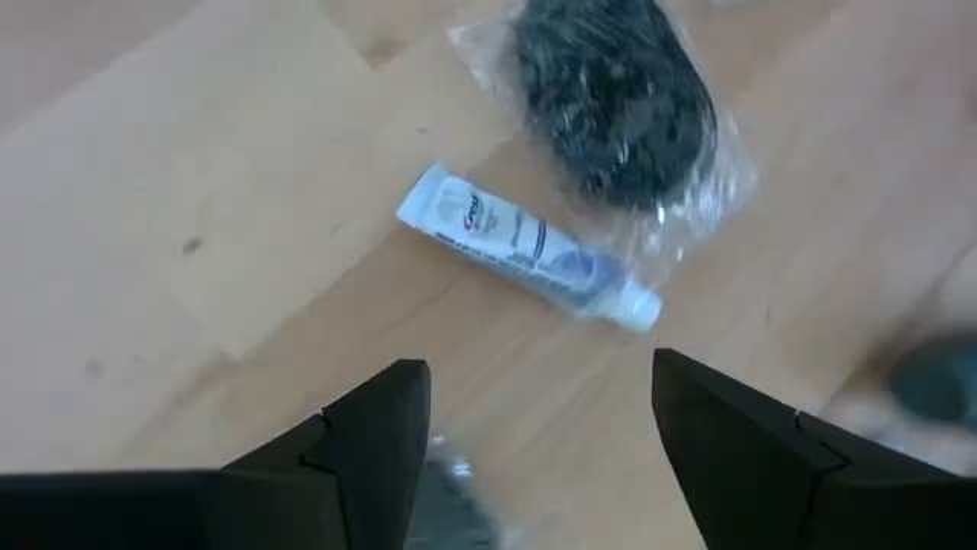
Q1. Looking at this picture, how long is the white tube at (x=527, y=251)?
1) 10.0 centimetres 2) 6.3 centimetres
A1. 1

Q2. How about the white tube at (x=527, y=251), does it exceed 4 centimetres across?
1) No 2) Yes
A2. 1

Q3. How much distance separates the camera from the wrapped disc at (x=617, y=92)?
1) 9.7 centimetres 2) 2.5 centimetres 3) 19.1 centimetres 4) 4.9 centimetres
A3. 3

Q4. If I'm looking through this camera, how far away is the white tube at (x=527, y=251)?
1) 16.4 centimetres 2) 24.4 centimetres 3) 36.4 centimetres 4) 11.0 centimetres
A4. 1

